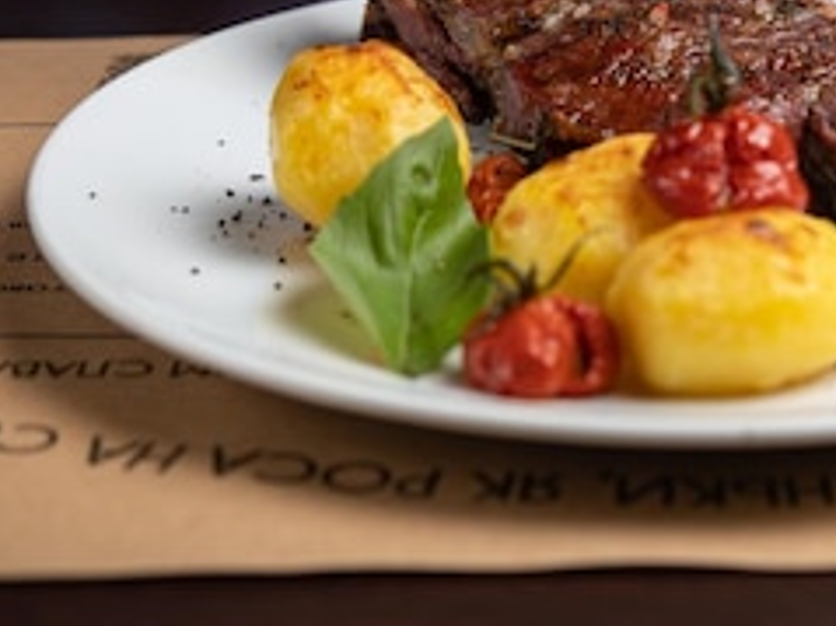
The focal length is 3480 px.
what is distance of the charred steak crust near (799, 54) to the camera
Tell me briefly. It's 75.3 cm away.
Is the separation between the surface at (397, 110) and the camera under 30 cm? No.
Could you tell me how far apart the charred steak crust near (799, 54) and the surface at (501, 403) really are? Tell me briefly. About 14.9 cm apart.
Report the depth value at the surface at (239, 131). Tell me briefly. It's about 78.1 cm away.
